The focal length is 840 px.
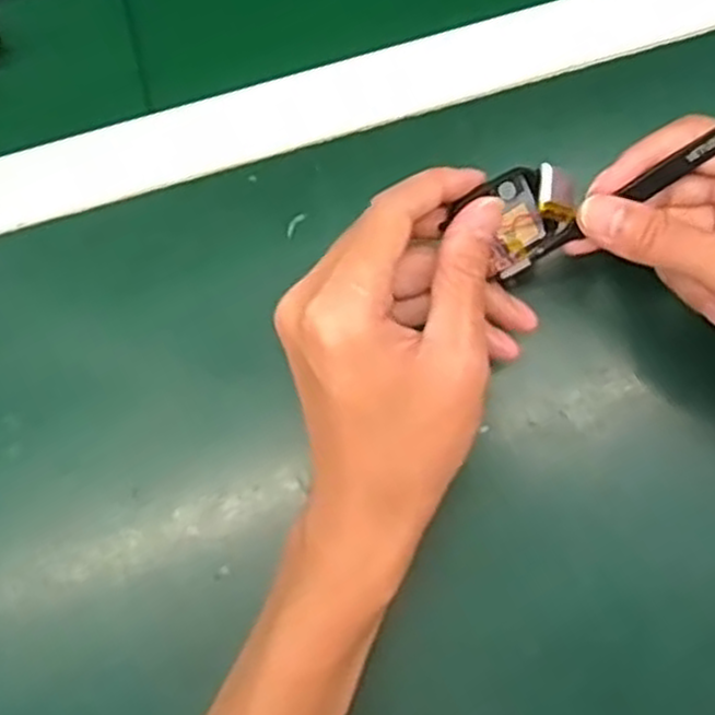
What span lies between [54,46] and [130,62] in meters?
0.04

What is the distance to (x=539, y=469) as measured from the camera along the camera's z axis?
0.39 m

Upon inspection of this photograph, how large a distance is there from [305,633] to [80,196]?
0.24m

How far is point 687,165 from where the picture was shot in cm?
31.9

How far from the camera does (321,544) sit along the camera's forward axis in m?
0.32

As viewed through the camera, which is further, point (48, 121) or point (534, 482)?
point (48, 121)

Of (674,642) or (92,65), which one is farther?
(92,65)

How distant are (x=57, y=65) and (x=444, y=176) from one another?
9.67 inches

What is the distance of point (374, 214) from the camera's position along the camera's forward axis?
29.9cm

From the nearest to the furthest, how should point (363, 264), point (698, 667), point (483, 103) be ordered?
point (363, 264) → point (698, 667) → point (483, 103)

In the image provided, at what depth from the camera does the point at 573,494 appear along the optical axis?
0.39 metres

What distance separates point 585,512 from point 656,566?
37 mm

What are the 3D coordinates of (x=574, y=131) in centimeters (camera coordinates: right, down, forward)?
(11.3, -11.7, 41.4)

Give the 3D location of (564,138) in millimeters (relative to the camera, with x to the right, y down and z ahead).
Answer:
(108, -114, 415)

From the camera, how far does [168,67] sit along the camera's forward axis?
0.44m

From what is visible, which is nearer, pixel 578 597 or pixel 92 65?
pixel 578 597

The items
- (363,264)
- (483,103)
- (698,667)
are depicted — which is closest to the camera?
(363,264)

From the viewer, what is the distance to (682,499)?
1.272 ft

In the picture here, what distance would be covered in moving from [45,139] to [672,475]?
0.35 metres

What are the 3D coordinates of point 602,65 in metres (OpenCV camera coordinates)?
(0.126, -0.150, 0.402)

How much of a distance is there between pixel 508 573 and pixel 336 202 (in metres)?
0.19

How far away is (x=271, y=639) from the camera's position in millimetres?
322

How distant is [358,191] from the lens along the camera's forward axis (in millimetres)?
417
